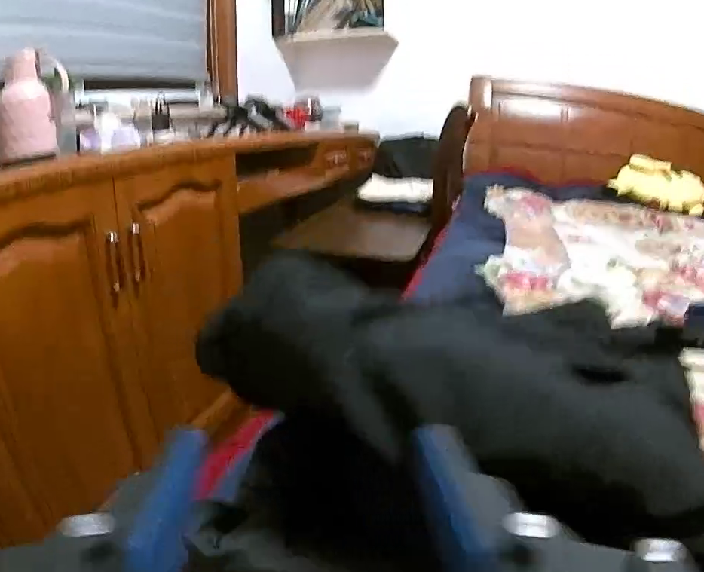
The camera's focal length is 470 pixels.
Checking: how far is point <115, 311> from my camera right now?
about 64.8 centimetres
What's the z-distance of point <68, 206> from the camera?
about 53.7 centimetres
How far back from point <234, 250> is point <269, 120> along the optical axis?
about 41.6 centimetres
